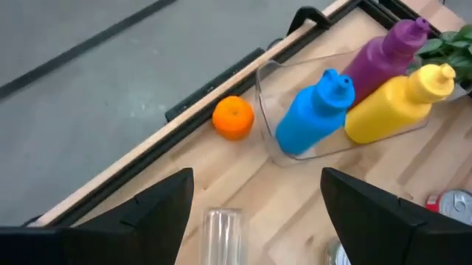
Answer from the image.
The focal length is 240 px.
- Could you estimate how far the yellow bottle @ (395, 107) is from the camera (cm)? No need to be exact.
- ~33 cm
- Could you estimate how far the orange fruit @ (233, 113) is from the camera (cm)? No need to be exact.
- ~40 cm
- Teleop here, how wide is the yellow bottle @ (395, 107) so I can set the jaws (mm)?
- ~71 mm
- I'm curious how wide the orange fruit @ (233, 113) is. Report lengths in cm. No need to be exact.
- ~7 cm
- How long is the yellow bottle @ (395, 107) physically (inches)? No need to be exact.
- ~7 in
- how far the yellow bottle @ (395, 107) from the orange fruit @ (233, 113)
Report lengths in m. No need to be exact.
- ~0.24 m
